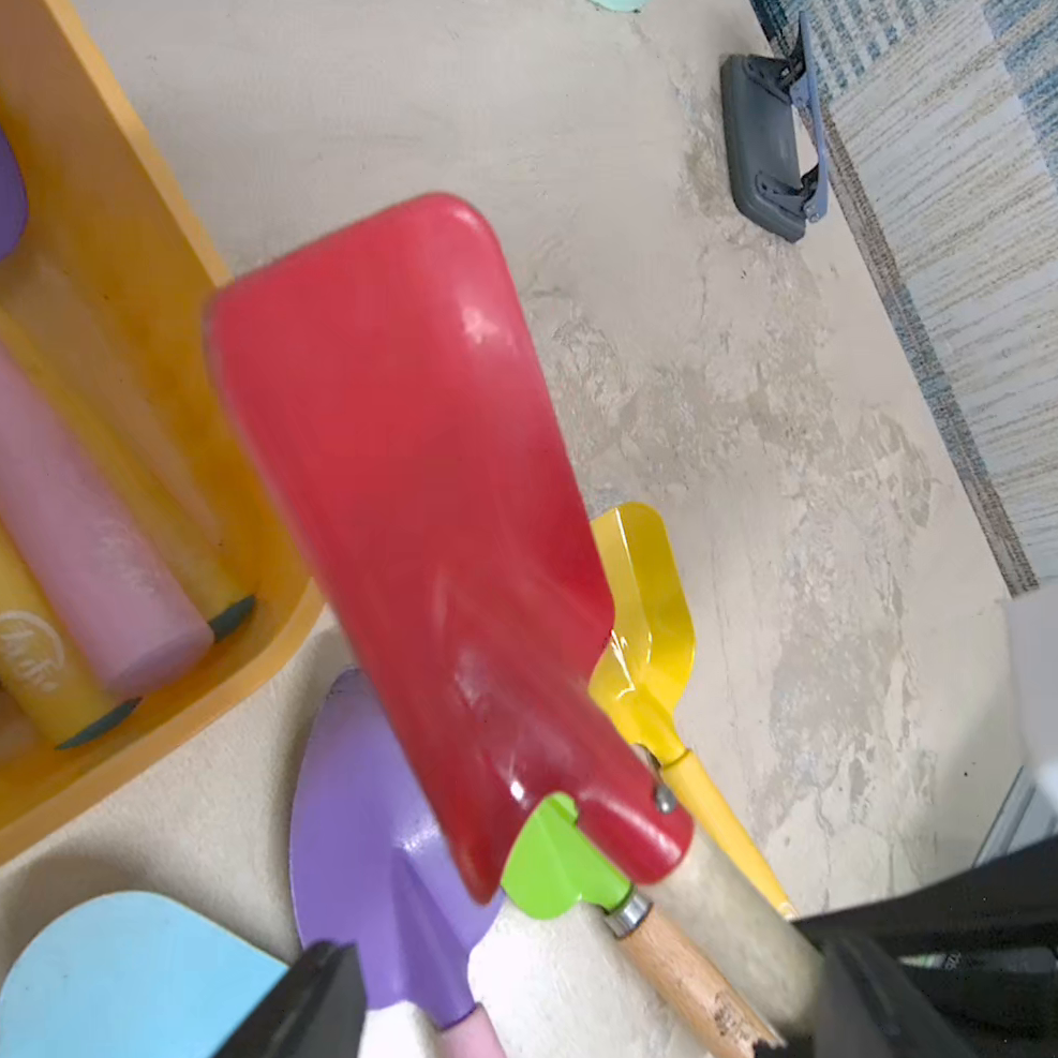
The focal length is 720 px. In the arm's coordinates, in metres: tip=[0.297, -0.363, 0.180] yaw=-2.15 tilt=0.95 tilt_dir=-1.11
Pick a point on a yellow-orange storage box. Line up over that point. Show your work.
Yellow-orange storage box: at (103, 220)
Going straight down, the gripper lands at: (301, 890)
Error right in the picture ≈ -0.078 m
Error up in the picture ≈ 0.163 m
Picture right, in the arm's axes = (cos(yaw), sin(yaw)) = (cos(-2.15), sin(-2.15)) = (-0.547, -0.837)
Picture up, in the arm's axes = (-sin(yaw), cos(yaw)) = (0.837, -0.547)
Move = error right * picture right + error up * picture up = -0.078 * (-0.547, -0.837) + 0.163 * (0.837, -0.547) = (0.179, -0.024) m
Goal = tip + move = (0.297, -0.363) + (0.179, -0.024) = (0.476, -0.387) m
Length of the move = sqrt(0.179^2 + (-0.024)^2) = 0.181 m
Lined up to begin with (within 0.02 m)? 0.181 >= 0.02, so no
